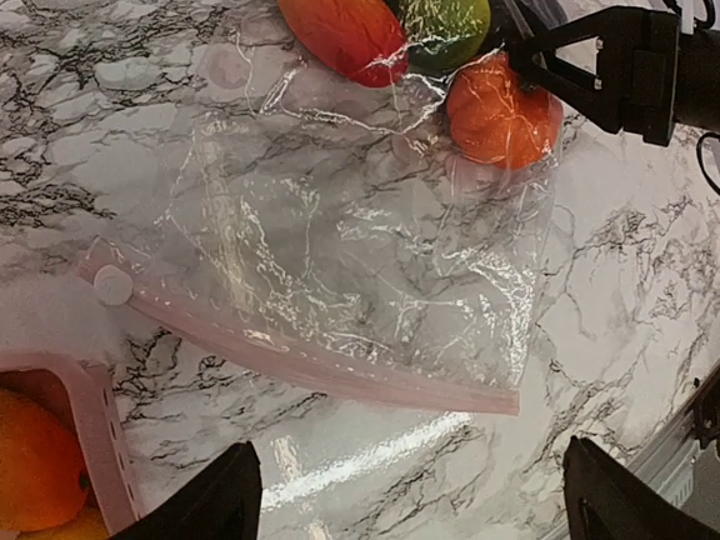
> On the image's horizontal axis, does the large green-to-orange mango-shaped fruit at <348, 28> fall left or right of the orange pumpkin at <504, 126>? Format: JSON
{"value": "left"}
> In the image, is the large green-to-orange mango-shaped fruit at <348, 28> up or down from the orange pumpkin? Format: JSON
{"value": "up"}
